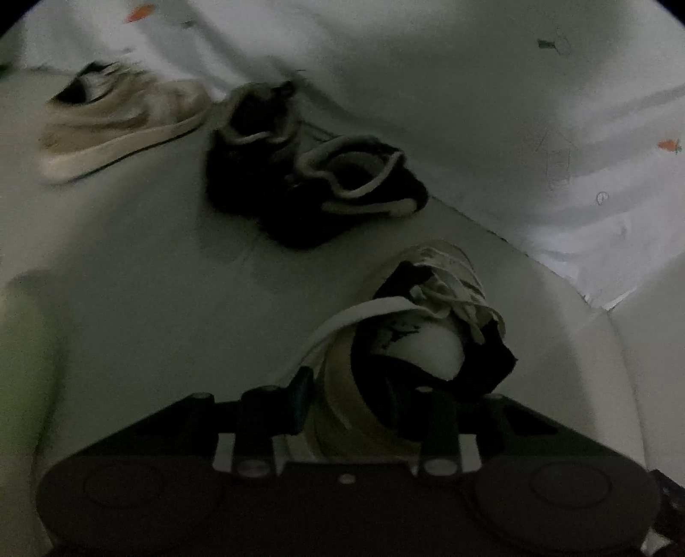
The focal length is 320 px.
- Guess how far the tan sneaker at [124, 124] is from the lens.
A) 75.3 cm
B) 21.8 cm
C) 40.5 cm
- B
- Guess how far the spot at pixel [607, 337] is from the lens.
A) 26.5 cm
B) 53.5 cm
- B
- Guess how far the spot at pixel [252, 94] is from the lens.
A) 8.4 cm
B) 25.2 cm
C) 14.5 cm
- B
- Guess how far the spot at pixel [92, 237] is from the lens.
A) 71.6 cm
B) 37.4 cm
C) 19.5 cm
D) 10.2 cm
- C
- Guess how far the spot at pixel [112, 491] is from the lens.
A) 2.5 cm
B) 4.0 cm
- B
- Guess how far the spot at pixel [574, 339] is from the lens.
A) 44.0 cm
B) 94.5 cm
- A
